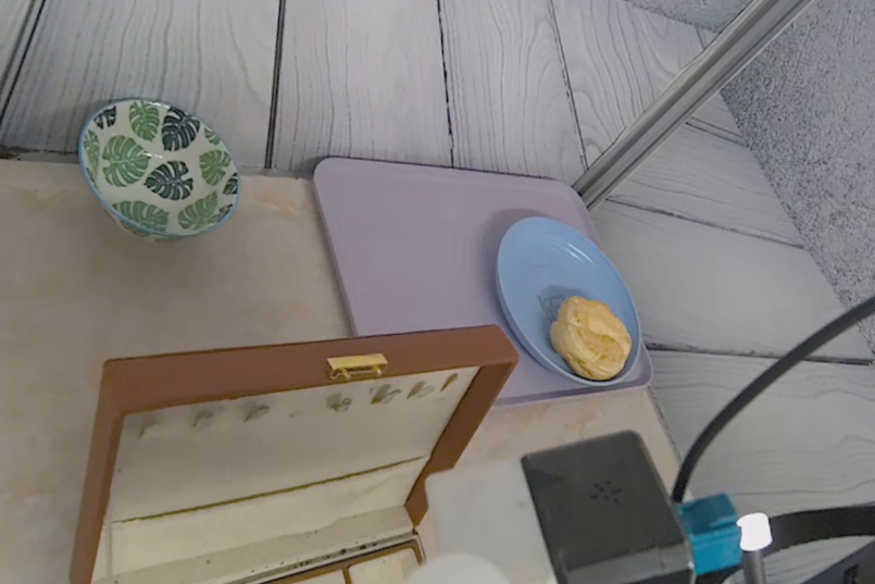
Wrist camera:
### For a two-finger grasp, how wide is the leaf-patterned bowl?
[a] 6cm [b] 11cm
b

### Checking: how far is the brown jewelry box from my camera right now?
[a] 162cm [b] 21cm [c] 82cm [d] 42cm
d

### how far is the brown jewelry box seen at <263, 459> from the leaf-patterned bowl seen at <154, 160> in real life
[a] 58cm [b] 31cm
b

